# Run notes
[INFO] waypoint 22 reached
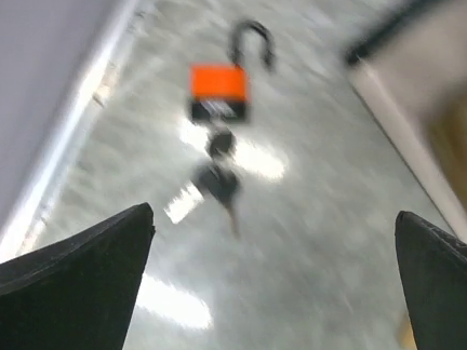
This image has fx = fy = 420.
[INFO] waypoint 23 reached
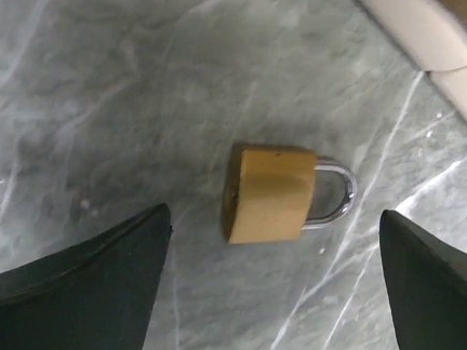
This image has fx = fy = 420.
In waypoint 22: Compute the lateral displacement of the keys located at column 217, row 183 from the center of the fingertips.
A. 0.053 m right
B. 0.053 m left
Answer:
B
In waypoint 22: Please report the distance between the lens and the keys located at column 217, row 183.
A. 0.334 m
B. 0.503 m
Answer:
A
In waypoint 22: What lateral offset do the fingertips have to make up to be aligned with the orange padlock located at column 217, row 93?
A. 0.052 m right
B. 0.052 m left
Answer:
B
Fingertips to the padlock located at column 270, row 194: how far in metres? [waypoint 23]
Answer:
0.010 m
